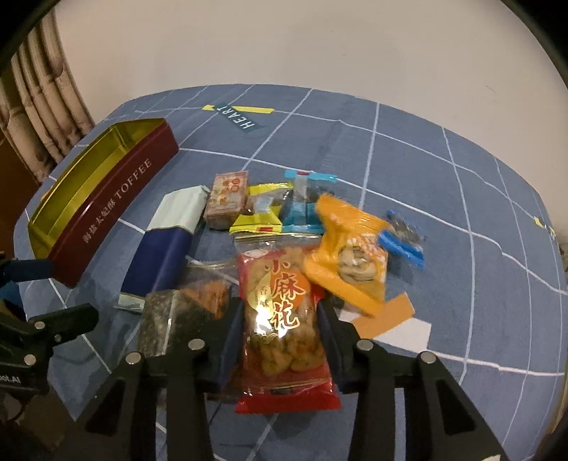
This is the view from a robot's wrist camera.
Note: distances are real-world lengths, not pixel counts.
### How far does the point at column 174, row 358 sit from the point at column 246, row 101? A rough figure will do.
It comes to 389 mm.

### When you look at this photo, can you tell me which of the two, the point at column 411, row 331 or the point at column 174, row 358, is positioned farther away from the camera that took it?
That would be the point at column 411, row 331.

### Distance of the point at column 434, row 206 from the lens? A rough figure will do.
Around 182 mm.

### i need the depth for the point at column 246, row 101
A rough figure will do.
Roughly 320 mm from the viewpoint.

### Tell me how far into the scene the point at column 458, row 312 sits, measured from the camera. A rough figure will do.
Somewhere near 127 mm.

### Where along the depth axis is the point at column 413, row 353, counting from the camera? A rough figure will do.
I'd estimate 119 mm.

